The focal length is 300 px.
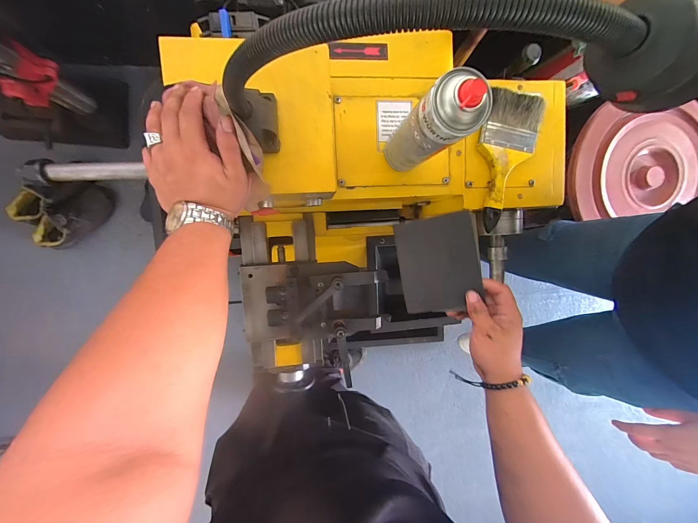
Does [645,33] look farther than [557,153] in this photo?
No

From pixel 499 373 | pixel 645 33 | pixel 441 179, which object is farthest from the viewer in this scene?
pixel 441 179

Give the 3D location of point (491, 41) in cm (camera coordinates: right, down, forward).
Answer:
(34.2, -52.7, 70.8)

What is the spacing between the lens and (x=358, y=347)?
1.282 m

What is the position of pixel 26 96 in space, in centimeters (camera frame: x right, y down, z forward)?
(-85.7, -43.9, 78.5)

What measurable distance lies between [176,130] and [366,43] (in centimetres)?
32.8

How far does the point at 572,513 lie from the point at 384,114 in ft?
1.840

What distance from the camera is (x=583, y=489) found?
12.92 inches

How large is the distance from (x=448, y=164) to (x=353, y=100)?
0.617 ft

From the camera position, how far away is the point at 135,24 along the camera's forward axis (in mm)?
856

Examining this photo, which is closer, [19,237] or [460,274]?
[460,274]

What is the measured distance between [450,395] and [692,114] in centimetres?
123.9

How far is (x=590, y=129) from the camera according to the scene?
775 mm

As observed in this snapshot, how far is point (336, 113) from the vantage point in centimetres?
46.7

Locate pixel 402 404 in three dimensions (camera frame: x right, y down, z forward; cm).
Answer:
(24.4, 64.8, 134.0)

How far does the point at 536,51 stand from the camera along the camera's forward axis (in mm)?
455

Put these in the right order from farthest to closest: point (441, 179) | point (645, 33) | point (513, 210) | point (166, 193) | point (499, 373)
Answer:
1. point (513, 210)
2. point (441, 179)
3. point (499, 373)
4. point (166, 193)
5. point (645, 33)

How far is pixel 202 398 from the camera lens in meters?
0.227

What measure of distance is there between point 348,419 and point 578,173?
0.846 meters

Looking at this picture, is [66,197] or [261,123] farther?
[66,197]

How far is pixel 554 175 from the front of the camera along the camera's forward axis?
524 mm

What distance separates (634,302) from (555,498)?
39.7 cm

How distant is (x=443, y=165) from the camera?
1.623ft
